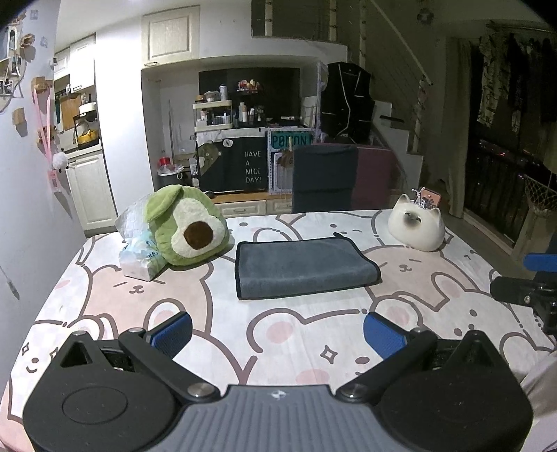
Query: Between the surface at 406,114 and the surface at 452,155, which is at greater depth? Reply in plain English.
Result: The surface at 452,155 is the more distant one.
Query: Is the distance from the camera to the surface at 353,98 greater than the distance to the table at 104,296?
Result: Yes
Query: The surface at 149,130 — depth? Reply in plain English.
Result: Roughly 1.84 metres from the viewpoint.
Query: Estimate the distance from the camera to the surface at 385,325. Reply in plain English.
Result: I'd estimate 0.12 metres.
Query: How far away does the surface at 106,217 sit from the point where this was shot? Reply in plain English.
Result: It's about 2.11 metres away.
Query: What is the depth value of the surface at 126,406? Reply in plain English.
Result: 0.05 metres.
Query: How much distance lies between the surface at 385,325 and the table at 104,296, point to point? Reply in plain English.
Result: Somewhere around 0.57 metres.
Query: how far apart the surface at 353,98 and the surface at 452,155
Reply in plain English.
Result: Estimated: 1.57 metres.
